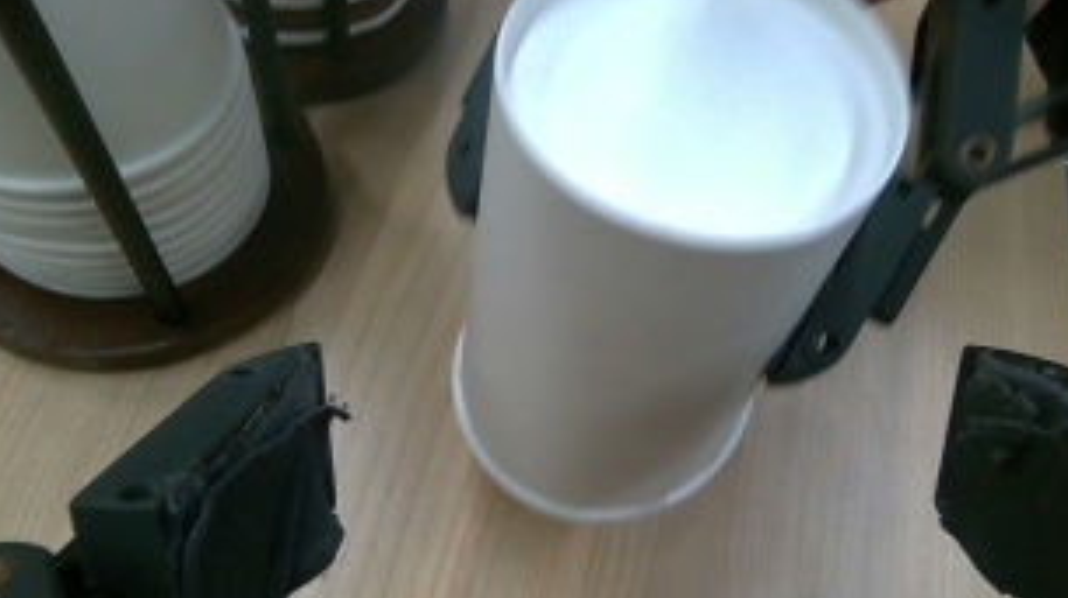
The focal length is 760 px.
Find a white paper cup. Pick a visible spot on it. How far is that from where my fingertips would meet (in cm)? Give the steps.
Where the fingertips would meet: at (624, 424), depth ≈ 11.4 cm
White paper cup: at (702, 117), depth ≈ 10.4 cm
Ahead = object depth − fingertip depth = 10.4 − 11.4 = -1.0 cm
Right of the fingertips ≈ 1.0 cm
Down from the fingertips ≈ -4.3 cm
Total distance = √(ahead² + right² + down²) = √((-1.0)² + 1.0² + (-4.3)²) = 4.5 cm
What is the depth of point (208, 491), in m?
0.070
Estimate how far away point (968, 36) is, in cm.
11.5
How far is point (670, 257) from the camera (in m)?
0.099
